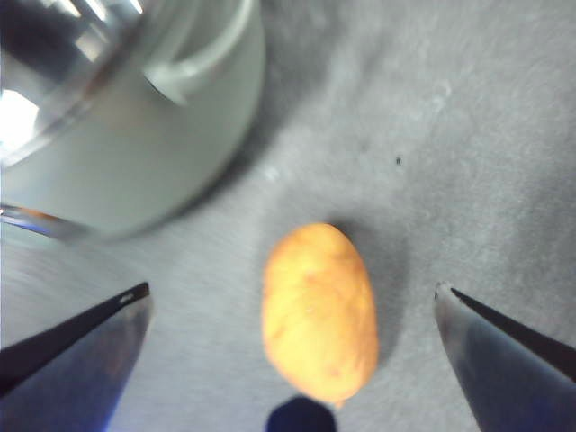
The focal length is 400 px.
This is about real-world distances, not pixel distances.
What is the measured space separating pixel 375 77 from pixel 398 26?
0.138ft

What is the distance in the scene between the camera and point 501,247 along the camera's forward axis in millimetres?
241

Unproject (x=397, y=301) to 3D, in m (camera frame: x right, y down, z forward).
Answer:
(0.063, 0.053, 0.249)

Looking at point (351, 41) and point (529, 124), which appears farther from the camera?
point (351, 41)

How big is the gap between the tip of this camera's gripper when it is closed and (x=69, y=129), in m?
0.12

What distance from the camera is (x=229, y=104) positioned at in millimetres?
245

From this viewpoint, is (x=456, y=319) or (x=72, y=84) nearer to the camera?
(x=456, y=319)

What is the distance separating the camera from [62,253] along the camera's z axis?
318 millimetres

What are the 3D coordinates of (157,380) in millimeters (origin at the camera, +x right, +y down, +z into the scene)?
(-93, 112, 275)

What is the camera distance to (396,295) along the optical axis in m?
0.25

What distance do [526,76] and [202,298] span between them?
25.9 cm

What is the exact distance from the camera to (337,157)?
0.918 ft

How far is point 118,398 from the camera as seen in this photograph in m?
0.11

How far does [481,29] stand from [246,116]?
169 millimetres

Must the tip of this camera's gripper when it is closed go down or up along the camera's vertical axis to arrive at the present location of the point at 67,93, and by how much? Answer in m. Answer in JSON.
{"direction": "up", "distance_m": 0.076}

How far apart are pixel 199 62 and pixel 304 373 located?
0.507 ft

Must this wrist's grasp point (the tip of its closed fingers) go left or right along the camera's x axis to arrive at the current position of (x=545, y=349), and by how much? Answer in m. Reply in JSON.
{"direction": "right", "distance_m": 0.056}

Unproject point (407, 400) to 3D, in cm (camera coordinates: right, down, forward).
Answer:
(6.5, 10.8, 23.5)

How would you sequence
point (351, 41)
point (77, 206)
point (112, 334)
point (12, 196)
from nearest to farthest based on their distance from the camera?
point (112, 334) → point (12, 196) → point (77, 206) → point (351, 41)

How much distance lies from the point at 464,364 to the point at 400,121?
0.19 meters

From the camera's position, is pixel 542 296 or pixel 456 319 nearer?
pixel 456 319

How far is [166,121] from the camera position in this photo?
0.678 ft

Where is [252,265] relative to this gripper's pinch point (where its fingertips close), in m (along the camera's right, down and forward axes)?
(-0.029, 0.009, 0.145)

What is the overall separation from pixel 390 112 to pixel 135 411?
265 mm

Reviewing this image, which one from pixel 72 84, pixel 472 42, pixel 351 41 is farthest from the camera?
pixel 351 41

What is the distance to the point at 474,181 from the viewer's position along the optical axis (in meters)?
0.25

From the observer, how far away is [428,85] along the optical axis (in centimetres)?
27.5
